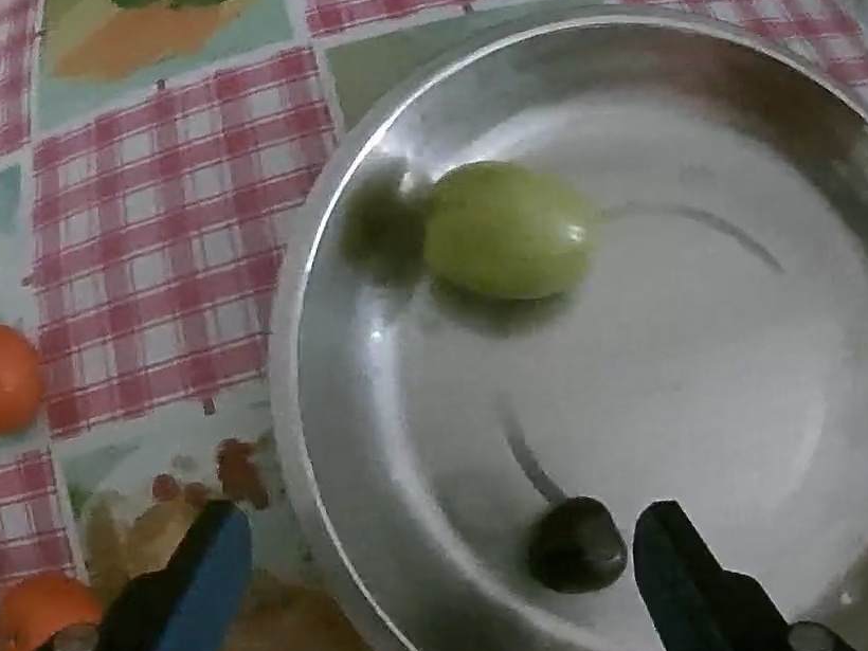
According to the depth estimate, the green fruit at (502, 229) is 0.169 metres from the camera.
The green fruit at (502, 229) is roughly 0.046 metres across.
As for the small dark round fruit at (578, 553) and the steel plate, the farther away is the steel plate.
